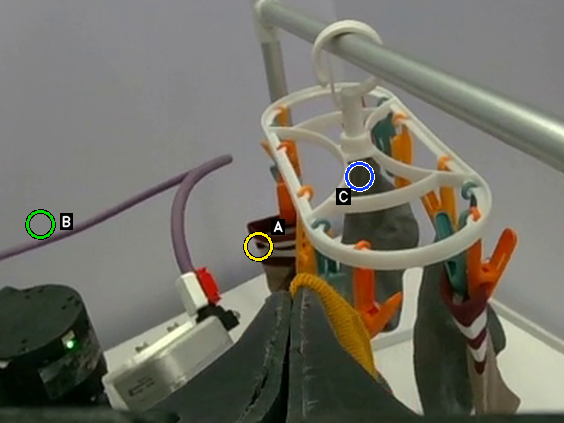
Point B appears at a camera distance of 90.1cm.
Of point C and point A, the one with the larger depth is point A.
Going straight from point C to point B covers 60.7cm.
